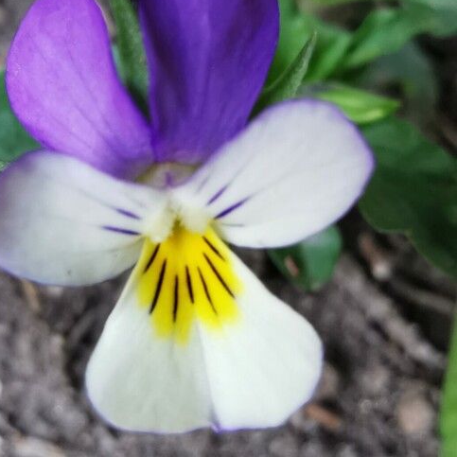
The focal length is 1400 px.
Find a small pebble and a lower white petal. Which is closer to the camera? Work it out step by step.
Small pebble: pixel (414, 414), depth ≈ 9.8 cm
Lower white petal: pixel (202, 348), depth ≈ 7.4 cm
Compare the depths: 7.4 < 9.8
Answer: lower white petal
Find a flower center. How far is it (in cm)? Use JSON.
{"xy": [186, 282], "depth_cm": 7.4}
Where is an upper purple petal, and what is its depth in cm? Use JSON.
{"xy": [203, 43], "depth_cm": 6.7}
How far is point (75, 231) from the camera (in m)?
0.068
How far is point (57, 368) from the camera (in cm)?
9.8
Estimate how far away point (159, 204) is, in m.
0.070
